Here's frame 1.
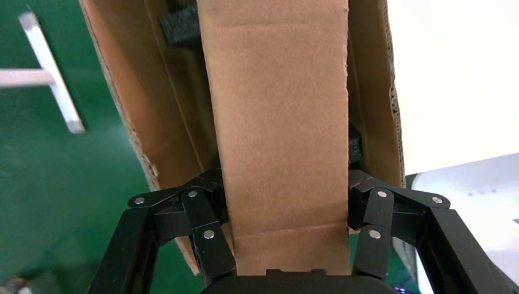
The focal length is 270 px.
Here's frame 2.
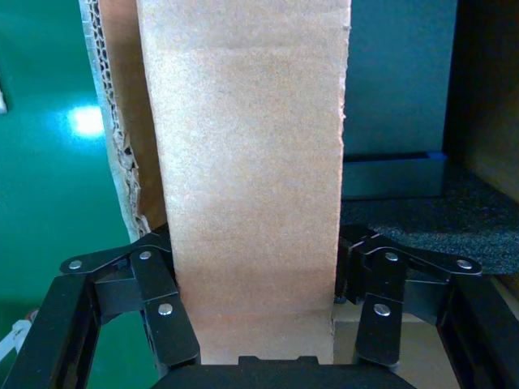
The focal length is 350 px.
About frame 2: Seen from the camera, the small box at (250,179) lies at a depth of 4 inches.
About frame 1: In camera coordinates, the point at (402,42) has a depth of 15 inches.
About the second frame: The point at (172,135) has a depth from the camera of 4 inches.
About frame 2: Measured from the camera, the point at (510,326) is 4 inches away.
